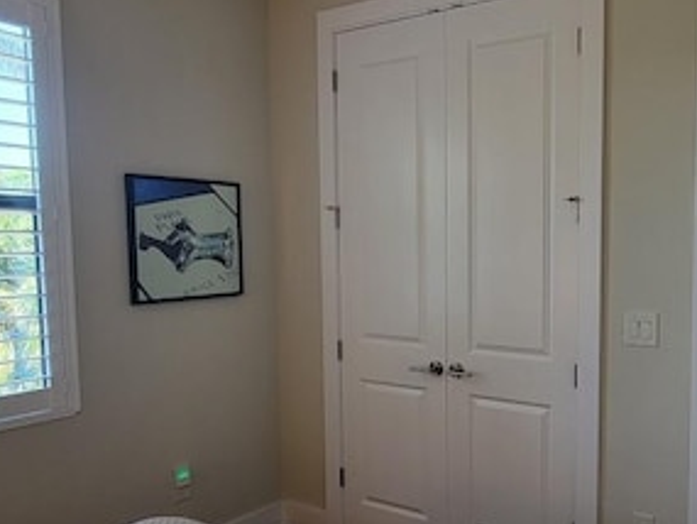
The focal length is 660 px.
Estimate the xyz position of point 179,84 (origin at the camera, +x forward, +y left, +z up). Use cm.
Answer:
(288, 62, 70)

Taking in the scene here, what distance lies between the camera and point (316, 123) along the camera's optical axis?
119 inches

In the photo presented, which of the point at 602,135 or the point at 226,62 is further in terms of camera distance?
the point at 226,62

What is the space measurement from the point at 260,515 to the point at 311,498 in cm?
24

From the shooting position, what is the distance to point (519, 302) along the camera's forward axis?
2.37 m

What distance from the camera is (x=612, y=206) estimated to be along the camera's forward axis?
6.91 ft

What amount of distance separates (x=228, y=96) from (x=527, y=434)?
1898 mm

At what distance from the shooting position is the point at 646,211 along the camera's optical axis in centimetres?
203

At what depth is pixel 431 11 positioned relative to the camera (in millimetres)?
2578

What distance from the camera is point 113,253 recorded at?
8.86 ft

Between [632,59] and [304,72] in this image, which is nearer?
[632,59]

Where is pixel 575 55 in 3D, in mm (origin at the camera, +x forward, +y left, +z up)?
(2183, -793, 712)

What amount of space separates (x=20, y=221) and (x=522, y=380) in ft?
5.83

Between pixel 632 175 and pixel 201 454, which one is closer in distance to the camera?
pixel 632 175

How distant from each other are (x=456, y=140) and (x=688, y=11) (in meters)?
0.93

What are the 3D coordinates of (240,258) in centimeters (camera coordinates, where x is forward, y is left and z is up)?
(310, 43, 1)

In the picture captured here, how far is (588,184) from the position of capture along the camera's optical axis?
214cm

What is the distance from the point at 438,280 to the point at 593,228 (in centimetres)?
69

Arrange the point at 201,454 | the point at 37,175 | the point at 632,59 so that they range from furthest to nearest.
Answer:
1. the point at 201,454
2. the point at 37,175
3. the point at 632,59

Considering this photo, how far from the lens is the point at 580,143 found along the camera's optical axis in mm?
2166

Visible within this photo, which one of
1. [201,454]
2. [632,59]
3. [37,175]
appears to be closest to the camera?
[632,59]

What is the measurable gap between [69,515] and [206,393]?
659 mm

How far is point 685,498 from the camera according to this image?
196 cm
